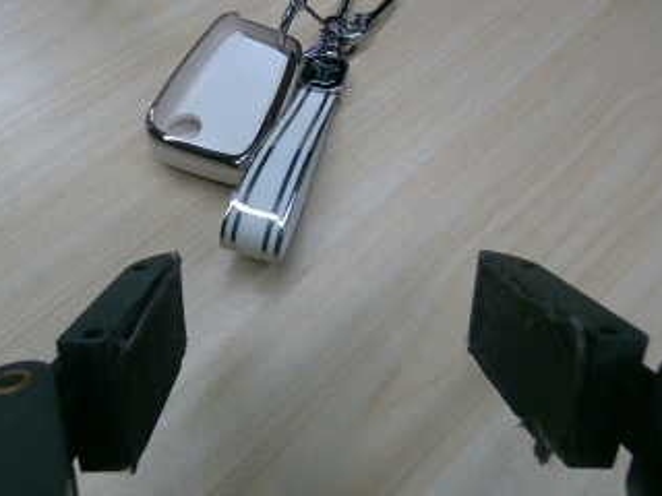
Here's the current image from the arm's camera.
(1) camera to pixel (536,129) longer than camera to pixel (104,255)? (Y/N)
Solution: Y
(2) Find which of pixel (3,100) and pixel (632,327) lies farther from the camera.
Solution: pixel (3,100)
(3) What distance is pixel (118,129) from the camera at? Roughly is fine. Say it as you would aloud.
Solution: sixteen centimetres
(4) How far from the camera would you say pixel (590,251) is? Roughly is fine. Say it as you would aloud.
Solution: fifteen centimetres
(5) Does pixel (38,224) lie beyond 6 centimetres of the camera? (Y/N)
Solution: Y
